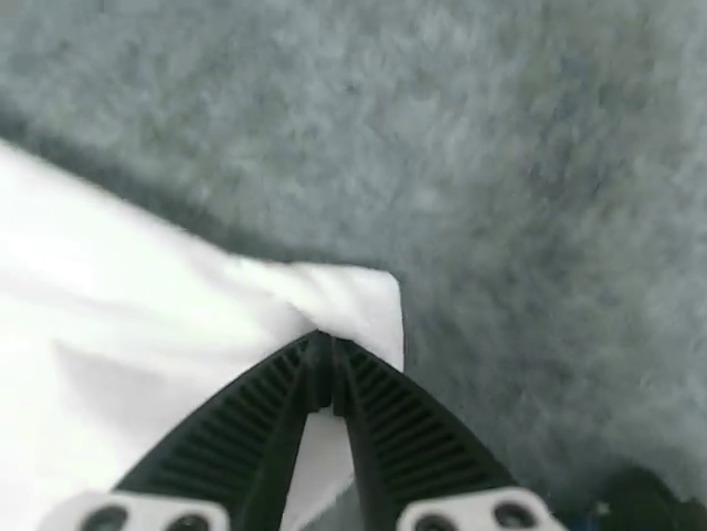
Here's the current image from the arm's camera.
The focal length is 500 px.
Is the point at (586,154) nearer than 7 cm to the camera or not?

No

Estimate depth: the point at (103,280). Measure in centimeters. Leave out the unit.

10.5

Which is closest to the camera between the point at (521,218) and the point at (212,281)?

point at (212,281)

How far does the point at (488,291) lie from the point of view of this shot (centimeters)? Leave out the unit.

13.5

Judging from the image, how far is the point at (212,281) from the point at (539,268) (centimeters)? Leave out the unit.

8.6

